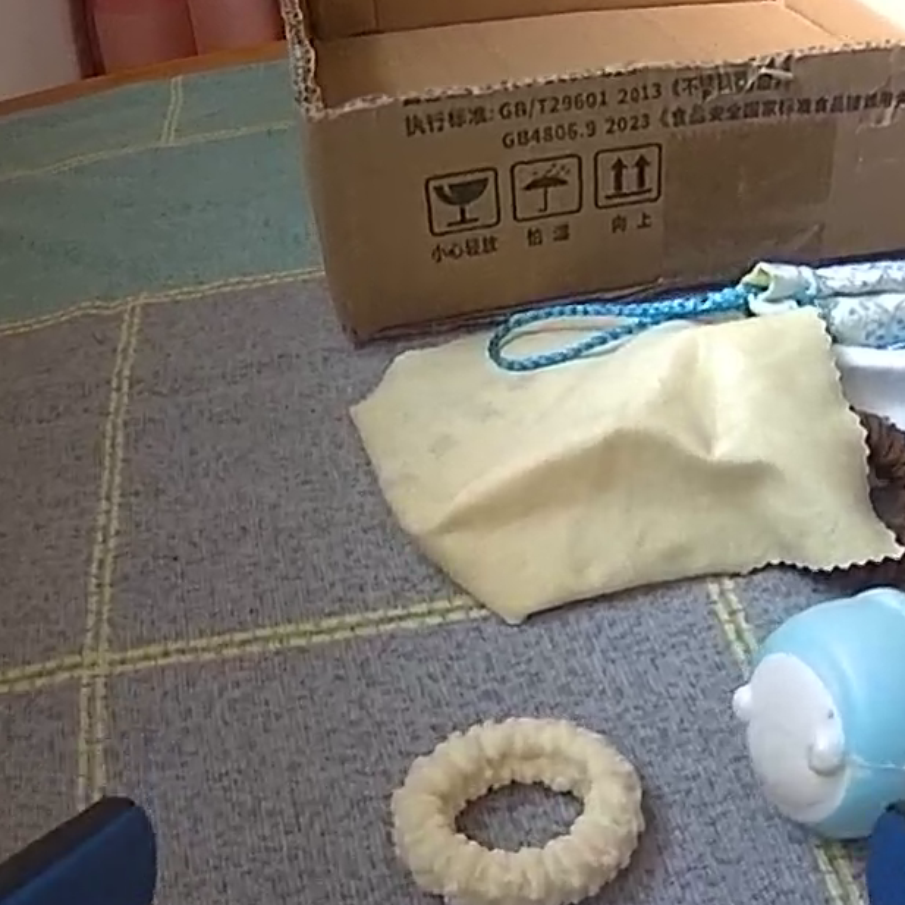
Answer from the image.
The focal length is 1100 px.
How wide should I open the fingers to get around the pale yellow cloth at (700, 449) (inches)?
about 2 in
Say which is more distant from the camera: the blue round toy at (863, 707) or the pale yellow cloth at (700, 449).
the pale yellow cloth
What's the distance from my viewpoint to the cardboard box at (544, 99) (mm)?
about 273 mm
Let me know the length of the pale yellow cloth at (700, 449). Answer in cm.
about 11 cm
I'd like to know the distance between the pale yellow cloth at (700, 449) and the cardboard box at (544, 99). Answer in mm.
about 109 mm
